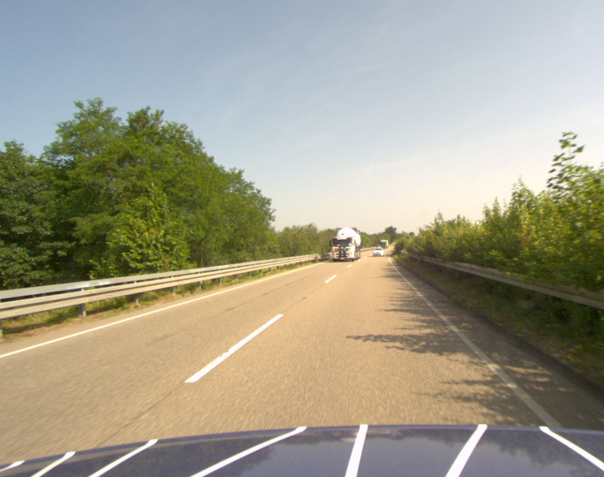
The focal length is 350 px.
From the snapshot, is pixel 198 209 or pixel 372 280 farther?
pixel 198 209

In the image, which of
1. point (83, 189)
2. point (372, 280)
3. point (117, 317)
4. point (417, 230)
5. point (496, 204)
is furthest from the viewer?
point (83, 189)

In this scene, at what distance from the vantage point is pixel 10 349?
7.88 meters

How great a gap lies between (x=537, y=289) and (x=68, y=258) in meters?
31.8

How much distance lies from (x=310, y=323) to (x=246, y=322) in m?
1.56

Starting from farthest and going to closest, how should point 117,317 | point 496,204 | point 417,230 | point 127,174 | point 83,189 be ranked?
1. point 83,189
2. point 127,174
3. point 417,230
4. point 117,317
5. point 496,204

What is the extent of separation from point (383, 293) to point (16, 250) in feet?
83.1

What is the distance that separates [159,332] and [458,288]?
28.6 feet

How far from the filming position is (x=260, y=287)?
1623 centimetres

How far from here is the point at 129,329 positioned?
28.7ft

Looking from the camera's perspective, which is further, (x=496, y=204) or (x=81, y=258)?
(x=81, y=258)

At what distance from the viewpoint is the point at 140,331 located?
847 cm

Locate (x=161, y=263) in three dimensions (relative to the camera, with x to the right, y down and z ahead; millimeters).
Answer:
(-5770, 1138, 16474)

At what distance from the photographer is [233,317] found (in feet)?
30.5

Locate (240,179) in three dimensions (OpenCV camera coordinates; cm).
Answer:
(-822, -861, 5477)

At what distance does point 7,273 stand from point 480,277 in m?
27.7

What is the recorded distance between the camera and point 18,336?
8775 millimetres

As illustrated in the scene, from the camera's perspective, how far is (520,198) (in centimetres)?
673

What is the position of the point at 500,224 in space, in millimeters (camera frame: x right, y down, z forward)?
(4782, -342, 7705)

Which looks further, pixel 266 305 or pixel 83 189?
pixel 83 189

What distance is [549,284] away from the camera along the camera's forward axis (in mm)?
5162

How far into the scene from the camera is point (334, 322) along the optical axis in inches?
308

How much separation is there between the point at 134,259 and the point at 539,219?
49.4 ft
